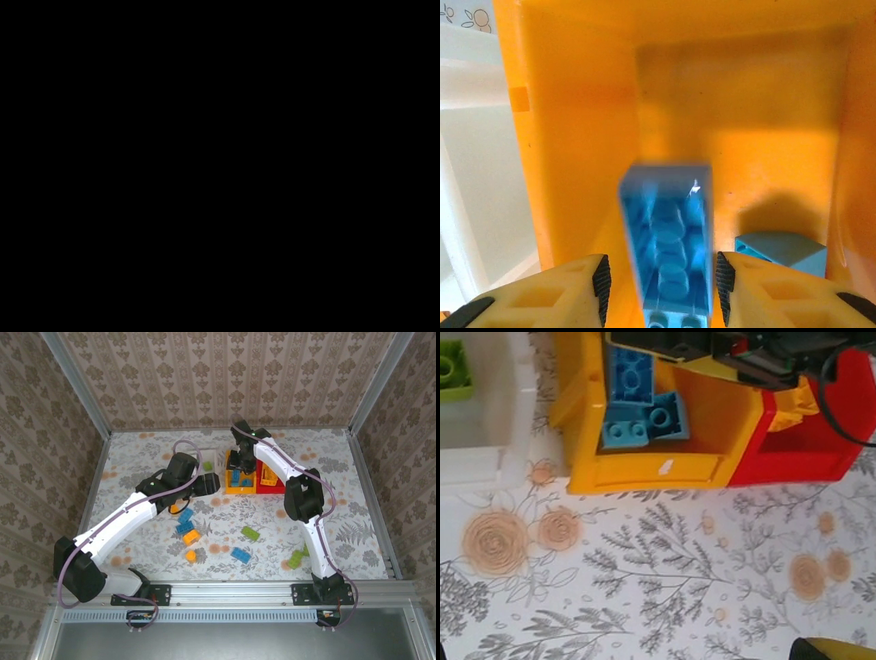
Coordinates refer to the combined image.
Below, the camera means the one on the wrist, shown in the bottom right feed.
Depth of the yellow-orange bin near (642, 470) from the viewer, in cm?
29.6 cm
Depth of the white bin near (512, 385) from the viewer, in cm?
22.9 cm
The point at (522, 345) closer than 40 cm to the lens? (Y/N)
Y
